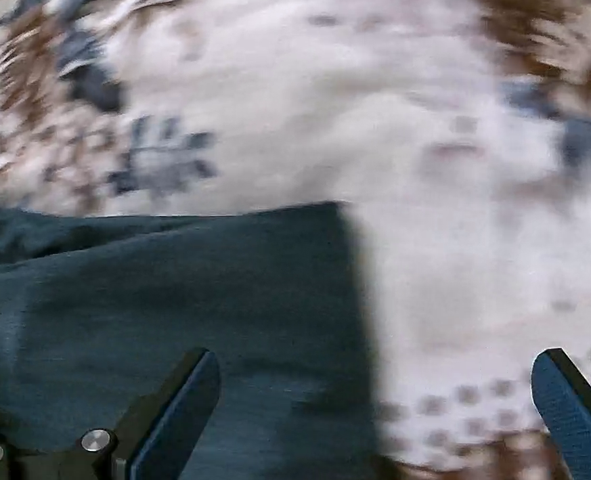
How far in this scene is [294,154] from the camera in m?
0.207

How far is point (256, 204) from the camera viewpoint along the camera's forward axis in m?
0.204

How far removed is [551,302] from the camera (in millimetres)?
180

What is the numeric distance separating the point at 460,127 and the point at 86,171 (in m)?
0.211

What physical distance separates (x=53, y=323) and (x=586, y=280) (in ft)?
0.899

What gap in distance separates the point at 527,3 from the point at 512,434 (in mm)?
262

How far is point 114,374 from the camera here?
0.174 m

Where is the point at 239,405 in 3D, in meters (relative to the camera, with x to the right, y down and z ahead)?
(-0.026, 0.071, 0.171)

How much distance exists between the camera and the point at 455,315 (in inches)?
7.30

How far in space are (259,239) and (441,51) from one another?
0.146 meters

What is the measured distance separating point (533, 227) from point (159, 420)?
0.620 feet

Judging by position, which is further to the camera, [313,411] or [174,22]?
[174,22]

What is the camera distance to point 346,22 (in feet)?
0.720

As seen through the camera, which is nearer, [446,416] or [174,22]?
[446,416]

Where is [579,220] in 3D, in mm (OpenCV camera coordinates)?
(149, -11, 184)

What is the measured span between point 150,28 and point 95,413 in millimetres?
229

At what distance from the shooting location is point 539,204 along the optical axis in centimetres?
18.8

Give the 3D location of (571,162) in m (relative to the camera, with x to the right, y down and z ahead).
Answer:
(0.149, -0.044, 0.189)

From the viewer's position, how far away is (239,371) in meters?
0.173

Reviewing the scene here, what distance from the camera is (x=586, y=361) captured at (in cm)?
17.1
